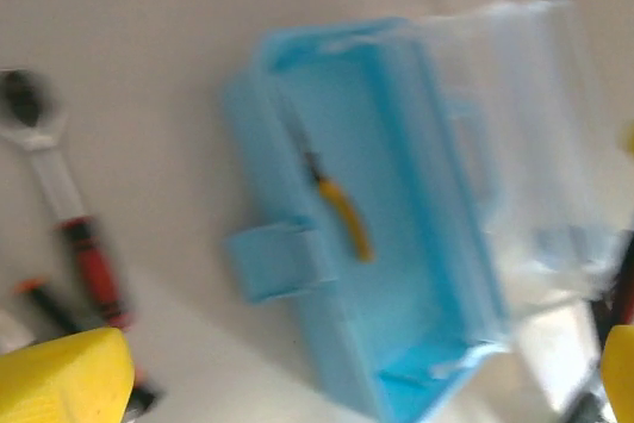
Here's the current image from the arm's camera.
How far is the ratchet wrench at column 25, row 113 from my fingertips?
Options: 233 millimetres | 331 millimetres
233 millimetres
